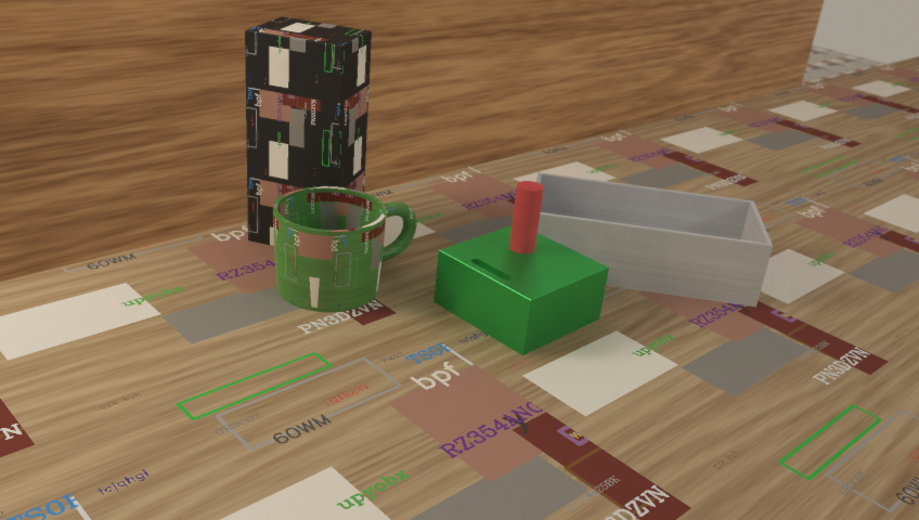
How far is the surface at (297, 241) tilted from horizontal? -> 89 degrees
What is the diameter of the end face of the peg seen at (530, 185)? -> 1.8 centimeters
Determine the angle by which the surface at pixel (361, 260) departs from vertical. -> 2 degrees
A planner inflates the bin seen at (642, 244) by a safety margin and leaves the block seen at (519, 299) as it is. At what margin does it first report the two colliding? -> 0.6 centimeters
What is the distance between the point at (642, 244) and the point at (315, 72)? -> 25.7 centimeters
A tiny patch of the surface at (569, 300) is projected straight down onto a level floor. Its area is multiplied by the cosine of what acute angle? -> 90 degrees
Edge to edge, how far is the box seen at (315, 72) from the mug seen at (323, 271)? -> 0.5 centimeters
